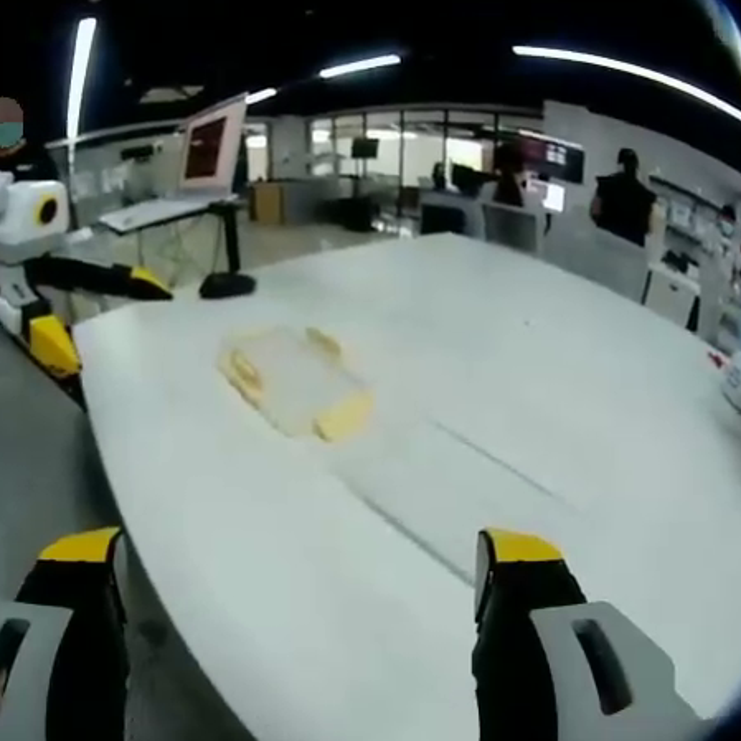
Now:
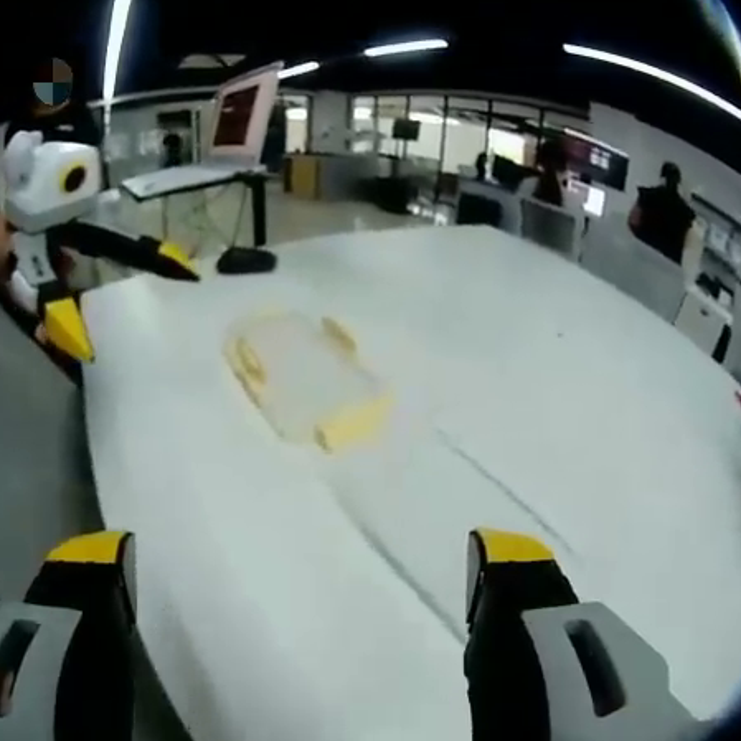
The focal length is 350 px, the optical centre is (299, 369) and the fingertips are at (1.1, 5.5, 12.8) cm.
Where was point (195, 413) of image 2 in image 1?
[199, 420]
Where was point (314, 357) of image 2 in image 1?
[302, 363]
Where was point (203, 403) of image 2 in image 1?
[201, 411]
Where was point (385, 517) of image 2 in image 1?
[390, 494]
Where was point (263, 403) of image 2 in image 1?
[261, 406]
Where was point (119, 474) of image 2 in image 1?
[132, 480]
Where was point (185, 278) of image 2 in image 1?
[160, 298]
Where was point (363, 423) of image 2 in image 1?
[356, 416]
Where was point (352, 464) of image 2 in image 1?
[351, 451]
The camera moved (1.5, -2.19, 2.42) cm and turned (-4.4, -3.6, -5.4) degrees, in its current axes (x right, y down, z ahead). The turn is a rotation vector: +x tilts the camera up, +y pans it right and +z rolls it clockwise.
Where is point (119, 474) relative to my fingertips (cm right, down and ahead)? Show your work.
In image 1: (132, 480)
Lens distortion: noticeable, but triangulation still works here
Corrected for the turn = (132, 480) rotated by (4.4, 3.6, 5.4) degrees = (153, 434)
Disparity in y = 434 - 474 = -40 px
Pixels from centre = 434 - 369 = 65 px
Depth = (focal length · move down - pixels from centre · move ahead) / disparity = (350 · (-2.19) - 65 · 2.42) / (-40) = (-766.5 - 157.3) / (-40) = -923.8 / (-40) = 23.1 cm
Right of the camera ≈ -13.6 cm
Down from the camera ≈ 7.9 cm
Offset = (right, down, depth) - fingertips = (-13.6, 7.9, 23.1) - (1.1, 5.5, 12.8) = (-14.7, 2.4, 10.3) cm
Would the fingertips close on that exact spot? no
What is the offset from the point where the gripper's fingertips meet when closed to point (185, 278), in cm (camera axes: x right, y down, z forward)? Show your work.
In image 1: (160, 298)
Lens distortion: small
Corrected for the turn = (160, 298) rotated by (4.4, 3.6, 5.4) degrees = (191, 260)
Disparity in y = 260 - 278 = -18 px
Pixels from centre = 260 - 369 = -109 px
Depth = (focal length · move down - pixels from centre · move ahead) / disparity = (350 · (-2.19) - (-109) · 2.42) / (-18) = (-766.5 - (-263.78)) / (-18) = -502.72 / (-18) = 27.9 cm
Right of the camera ≈ -9.7 cm
Down from the camera ≈ -7.8 cm
Offset = (right, down, depth) - fingertips = (-9.7, -7.8, 27.9) - (1.1, 5.5, 12.8) = (-10.8, -13.3, 15.1) cm
Would the fingertips close on that exact spot? no
